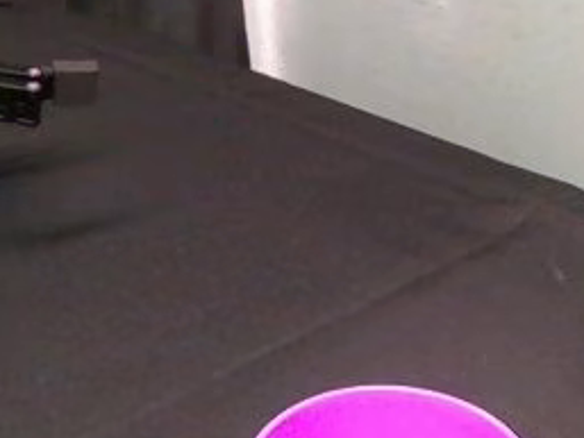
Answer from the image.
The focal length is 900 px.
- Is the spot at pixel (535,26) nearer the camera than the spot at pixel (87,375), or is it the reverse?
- the spot at pixel (87,375)
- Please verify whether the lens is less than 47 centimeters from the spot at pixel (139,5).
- no
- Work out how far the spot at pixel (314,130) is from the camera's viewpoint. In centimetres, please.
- 58.7 centimeters
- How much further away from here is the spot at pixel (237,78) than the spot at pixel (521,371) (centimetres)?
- 34.6 centimeters
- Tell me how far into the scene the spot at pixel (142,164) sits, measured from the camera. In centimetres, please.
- 53.4 centimeters
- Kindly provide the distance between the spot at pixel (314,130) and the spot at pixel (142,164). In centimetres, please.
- 11.9 centimeters
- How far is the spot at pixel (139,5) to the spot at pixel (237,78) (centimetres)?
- 38.6 centimeters
